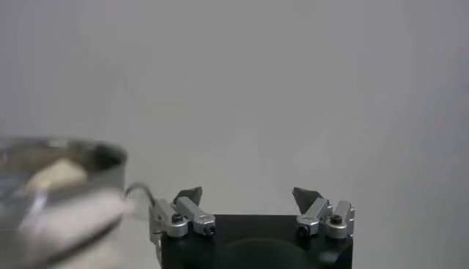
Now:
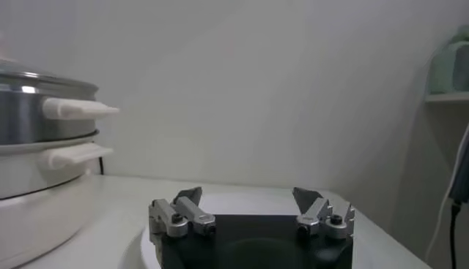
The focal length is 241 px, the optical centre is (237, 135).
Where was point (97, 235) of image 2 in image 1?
out of view
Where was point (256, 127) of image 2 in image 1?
[340, 196]
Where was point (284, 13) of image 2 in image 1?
[393, 37]
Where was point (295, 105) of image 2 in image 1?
[404, 171]
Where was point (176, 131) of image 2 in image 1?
[233, 190]
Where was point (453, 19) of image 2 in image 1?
out of view
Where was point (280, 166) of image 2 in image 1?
[373, 254]
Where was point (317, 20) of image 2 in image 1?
[453, 43]
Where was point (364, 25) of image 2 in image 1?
out of view
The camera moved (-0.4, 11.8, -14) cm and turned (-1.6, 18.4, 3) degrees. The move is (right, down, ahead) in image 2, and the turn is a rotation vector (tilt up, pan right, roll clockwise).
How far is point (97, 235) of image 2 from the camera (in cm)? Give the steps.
In image 1: out of view, so can't triangulate
Depth: about 35.8 cm
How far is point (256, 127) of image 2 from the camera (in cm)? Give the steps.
In image 1: (340, 196)
Lens distortion: small
Corrected for the turn = (340, 196) rotated by (1.6, -18.4, -3) degrees = (259, 181)
Disparity in y = 181 - 127 = 54 px
Pixels from centre = 181 - 135 = 46 px
Depth = (focal length * move down - pixels from centre * move ahead) / disparity = (241 * 11.8 - 46 * (-14)) / 54 = (2843.8 - (-644)) / 54 = 3487.8 / 54 = 64.6 cm
